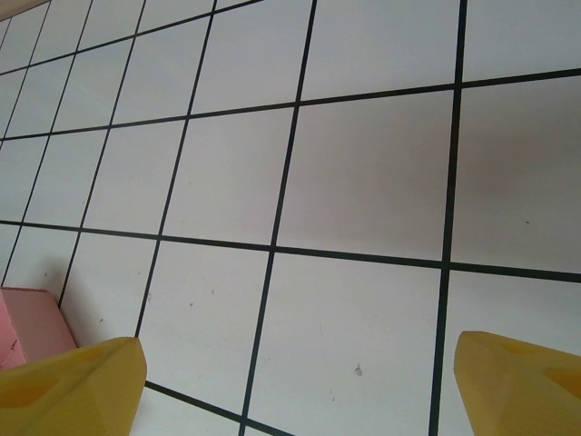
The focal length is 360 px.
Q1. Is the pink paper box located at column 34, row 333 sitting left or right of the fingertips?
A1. left

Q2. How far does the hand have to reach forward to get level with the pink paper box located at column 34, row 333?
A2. 131mm

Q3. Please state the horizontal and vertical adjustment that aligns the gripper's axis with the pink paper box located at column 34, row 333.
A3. 193mm to the left and 120mm down

